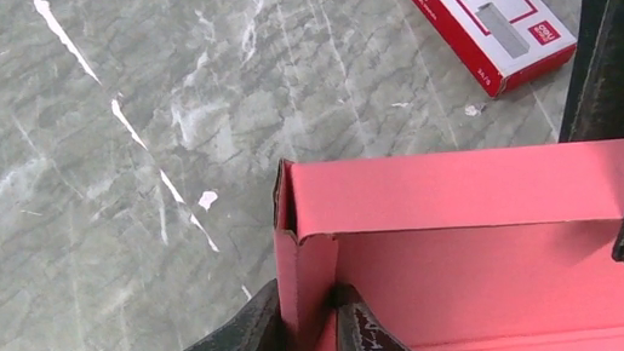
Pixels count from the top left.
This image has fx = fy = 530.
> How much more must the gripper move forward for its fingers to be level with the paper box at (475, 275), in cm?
The paper box at (475, 275): 0.9 centimeters.
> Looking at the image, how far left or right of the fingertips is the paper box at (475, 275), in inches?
Close to 1.9 inches to the right.
